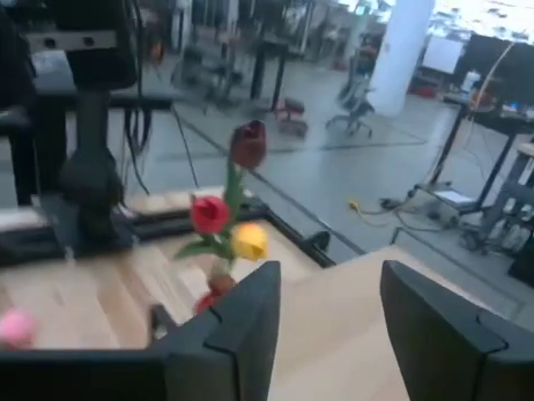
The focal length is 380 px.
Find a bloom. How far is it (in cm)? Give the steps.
Location: (210, 212)
Edges: (191, 214), (229, 214)
Apparent size = 229 − 191 = 38 px
Real size ≈ 3.3 cm
Depth = focal length × real size / apparent size = 380 × 3.3 / 38 = 33.0 cm
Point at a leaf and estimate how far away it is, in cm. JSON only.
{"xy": [198, 247], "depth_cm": 38.2}
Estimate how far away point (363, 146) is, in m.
4.737
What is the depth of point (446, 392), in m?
0.070
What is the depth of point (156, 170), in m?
2.910
